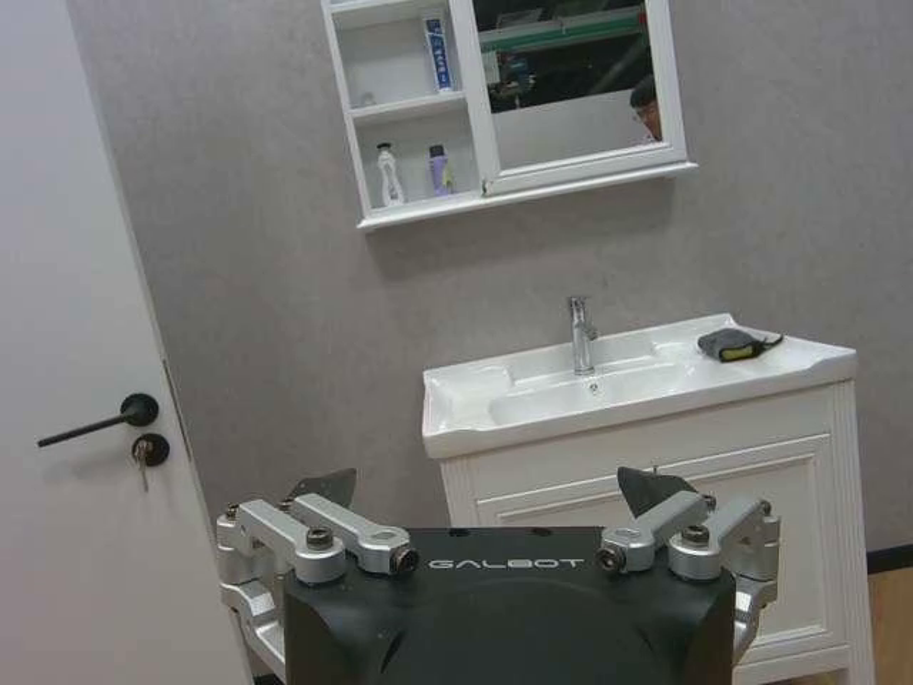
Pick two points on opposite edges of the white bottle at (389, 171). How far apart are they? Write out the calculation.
True size ≈ 3.1 cm
Edge pixels: (386, 142), (394, 206)
Apparent size = √((394 - 386)² + (206 - 142)²) = 64 px
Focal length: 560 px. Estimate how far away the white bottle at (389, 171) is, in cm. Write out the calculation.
Distance from the camera = focal length × true size / apparent size = 560 × 3.1 / 64 = 27.1 cm
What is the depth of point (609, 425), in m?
0.240
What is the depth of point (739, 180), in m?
0.297
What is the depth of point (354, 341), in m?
0.298
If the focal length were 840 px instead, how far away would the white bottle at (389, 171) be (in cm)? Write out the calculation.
Distance from the camera = focal length × true size / apparent size = 840 × 3.1 / 64 = 40.7 cm
